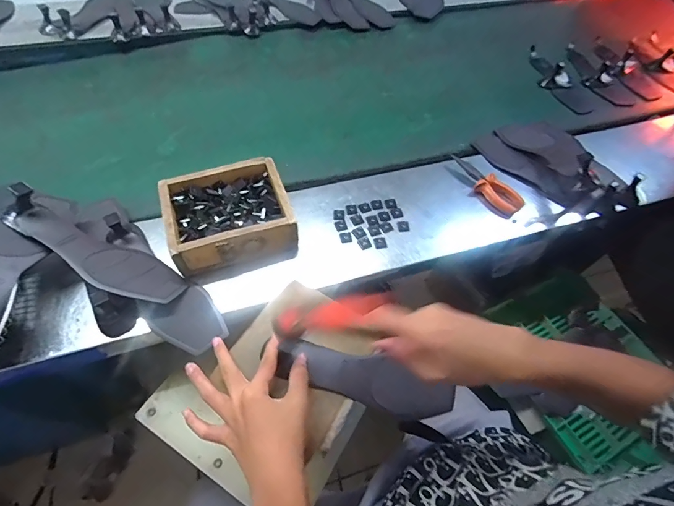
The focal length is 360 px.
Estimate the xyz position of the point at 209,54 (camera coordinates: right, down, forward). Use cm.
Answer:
(-30.7, -48.1, 88.1)

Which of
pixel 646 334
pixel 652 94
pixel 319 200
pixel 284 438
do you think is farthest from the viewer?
pixel 652 94

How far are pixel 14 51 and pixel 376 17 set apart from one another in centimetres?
88.5

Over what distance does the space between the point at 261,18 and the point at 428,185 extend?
0.64 metres

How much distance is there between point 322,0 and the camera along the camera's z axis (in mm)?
1014

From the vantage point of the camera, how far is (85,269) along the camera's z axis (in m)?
0.47

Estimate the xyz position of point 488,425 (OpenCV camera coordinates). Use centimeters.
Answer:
(23.4, 26.5, 56.1)

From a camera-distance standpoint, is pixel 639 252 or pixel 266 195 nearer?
pixel 266 195

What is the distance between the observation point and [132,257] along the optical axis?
522mm

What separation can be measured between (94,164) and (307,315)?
0.52m

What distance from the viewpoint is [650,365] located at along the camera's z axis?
0.40 meters

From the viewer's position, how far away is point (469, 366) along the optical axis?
32.5 cm

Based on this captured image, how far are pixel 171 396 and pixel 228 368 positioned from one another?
0.22 metres

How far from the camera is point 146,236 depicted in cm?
58.0

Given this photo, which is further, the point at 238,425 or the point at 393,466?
the point at 393,466

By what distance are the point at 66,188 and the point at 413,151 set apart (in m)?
0.67

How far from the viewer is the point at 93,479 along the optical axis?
1035 millimetres

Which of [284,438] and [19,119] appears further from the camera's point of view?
[19,119]

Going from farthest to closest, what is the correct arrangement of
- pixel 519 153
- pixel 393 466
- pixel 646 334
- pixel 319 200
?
pixel 646 334 → pixel 519 153 → pixel 319 200 → pixel 393 466

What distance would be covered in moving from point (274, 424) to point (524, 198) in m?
0.56

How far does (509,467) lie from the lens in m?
0.39

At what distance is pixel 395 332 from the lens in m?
0.33

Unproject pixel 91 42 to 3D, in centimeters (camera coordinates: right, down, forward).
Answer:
(-57.6, -49.4, 85.6)
